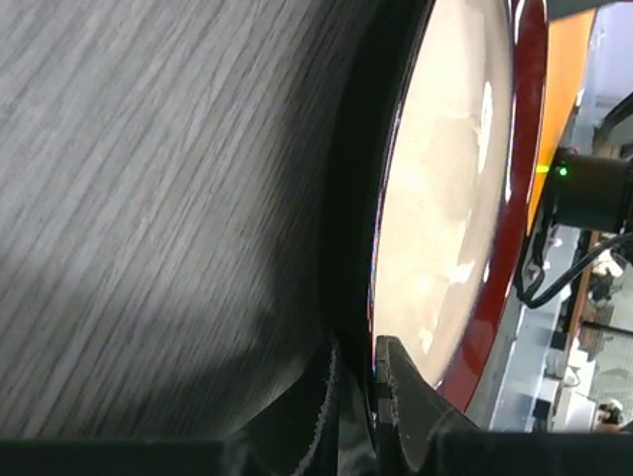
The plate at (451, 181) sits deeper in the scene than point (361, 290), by 8.4 cm.
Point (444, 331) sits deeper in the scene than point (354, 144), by 10.2 cm.
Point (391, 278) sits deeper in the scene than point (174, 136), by 8.3 cm.
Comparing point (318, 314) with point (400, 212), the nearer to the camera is point (318, 314).
